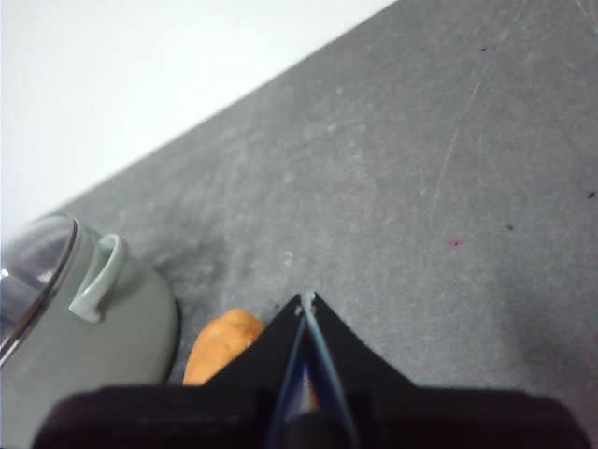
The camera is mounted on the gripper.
How far past the fingertips, in the pointing direction, is the lid at pixel (x=34, y=257)?
a. 126.9cm b. 75.6cm c. 45.1cm d. 26.9cm
d.
left shift needed to align gripper with the lid at pixel (x=34, y=257)?
a. No b. Yes
b.
